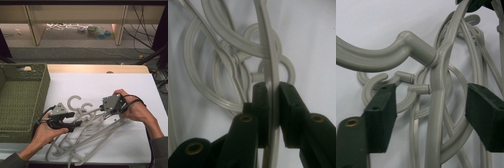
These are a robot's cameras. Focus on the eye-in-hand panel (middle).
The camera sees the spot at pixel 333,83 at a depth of 286 millimetres.
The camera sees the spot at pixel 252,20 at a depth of 224 millimetres.
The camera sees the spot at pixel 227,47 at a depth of 196 millimetres.
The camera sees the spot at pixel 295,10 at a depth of 261 millimetres.
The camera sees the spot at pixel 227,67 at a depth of 193 millimetres.
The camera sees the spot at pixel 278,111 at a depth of 95 millimetres.
